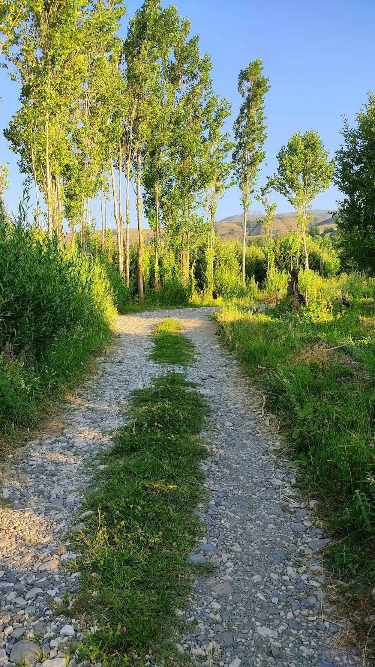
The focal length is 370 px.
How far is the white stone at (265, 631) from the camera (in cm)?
201.8
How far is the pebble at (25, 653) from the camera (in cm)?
183.6
